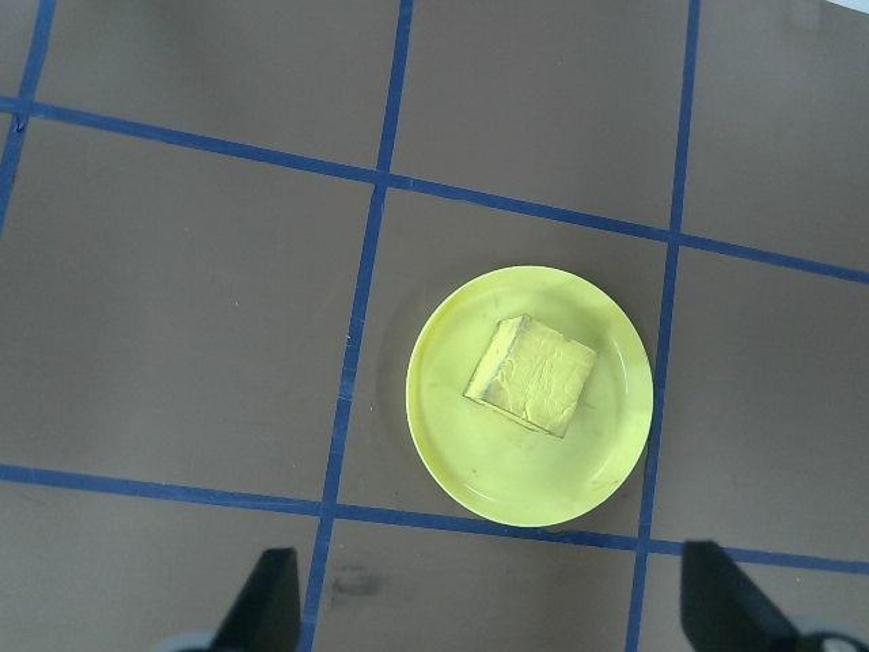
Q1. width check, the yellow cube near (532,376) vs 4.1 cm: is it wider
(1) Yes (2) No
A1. (1)

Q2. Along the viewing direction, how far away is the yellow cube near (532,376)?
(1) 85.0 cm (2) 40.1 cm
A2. (2)

